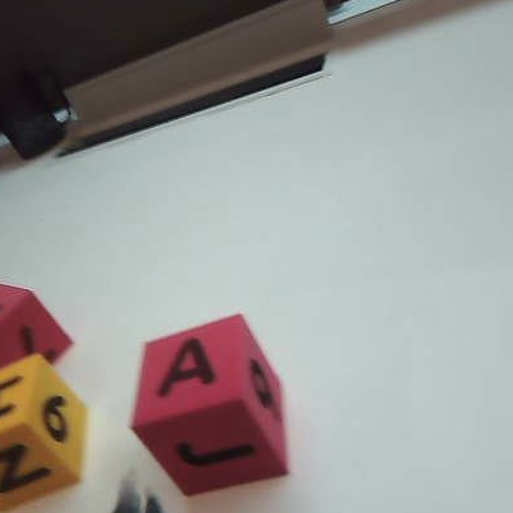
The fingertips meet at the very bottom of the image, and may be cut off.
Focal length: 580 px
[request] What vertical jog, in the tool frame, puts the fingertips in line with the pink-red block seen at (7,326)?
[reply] Down 13.5 centimeters
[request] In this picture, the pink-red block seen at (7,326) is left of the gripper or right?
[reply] Left
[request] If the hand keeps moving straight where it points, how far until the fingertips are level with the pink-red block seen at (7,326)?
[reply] 23.6 centimeters
